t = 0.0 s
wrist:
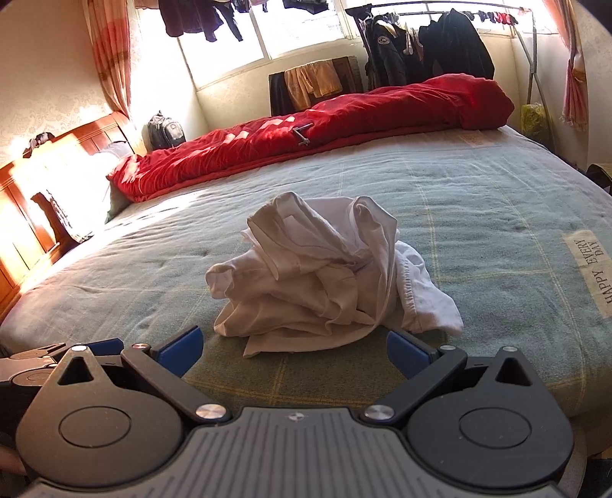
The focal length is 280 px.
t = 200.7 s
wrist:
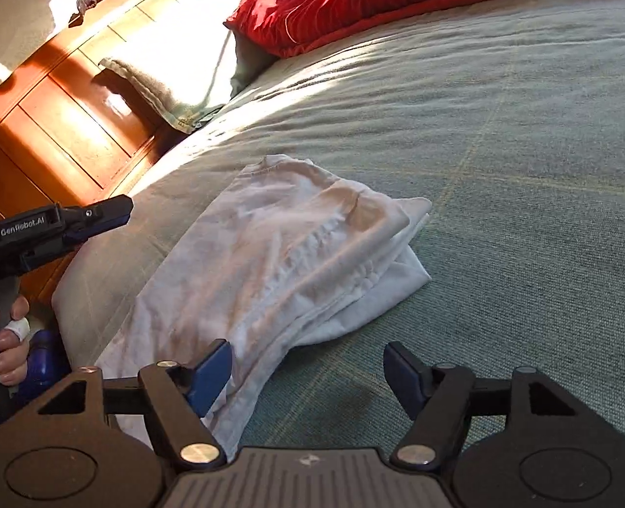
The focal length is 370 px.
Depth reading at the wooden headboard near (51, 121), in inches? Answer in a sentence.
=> In this image, the depth of the wooden headboard near (51, 121) is roughly 31.2 in.
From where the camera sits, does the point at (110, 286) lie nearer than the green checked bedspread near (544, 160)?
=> no
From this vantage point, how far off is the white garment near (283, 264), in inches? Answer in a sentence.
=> In camera coordinates, the white garment near (283, 264) has a depth of 9.3 in.
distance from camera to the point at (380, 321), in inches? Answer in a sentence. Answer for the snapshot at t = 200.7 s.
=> Seen from the camera, the point at (380, 321) lies at a depth of 7.9 in.
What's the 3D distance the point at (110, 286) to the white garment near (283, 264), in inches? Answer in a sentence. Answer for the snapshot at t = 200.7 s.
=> The Euclidean distance from the point at (110, 286) to the white garment near (283, 264) measures 15.1 in.
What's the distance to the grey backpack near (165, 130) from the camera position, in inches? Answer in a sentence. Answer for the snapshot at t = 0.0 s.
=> The z-distance from the camera to the grey backpack near (165, 130) is 69.6 in.
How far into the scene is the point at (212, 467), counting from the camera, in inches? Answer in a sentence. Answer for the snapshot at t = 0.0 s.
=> The distance from the camera to the point at (212, 467) comes out to 1.5 in.
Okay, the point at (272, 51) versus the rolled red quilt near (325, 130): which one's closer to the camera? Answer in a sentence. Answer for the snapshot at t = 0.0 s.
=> Of the point at (272, 51) and the rolled red quilt near (325, 130), the shallower in depth is the rolled red quilt near (325, 130).
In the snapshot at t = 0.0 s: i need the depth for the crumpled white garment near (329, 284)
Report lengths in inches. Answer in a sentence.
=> The distance from the camera to the crumpled white garment near (329, 284) comes out to 10.9 in.
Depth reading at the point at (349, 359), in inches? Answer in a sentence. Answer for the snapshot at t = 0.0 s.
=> The distance from the camera to the point at (349, 359) comes out to 10.0 in.
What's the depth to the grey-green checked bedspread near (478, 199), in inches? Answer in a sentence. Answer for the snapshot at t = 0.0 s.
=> The camera depth at the grey-green checked bedspread near (478, 199) is 15.8 in.
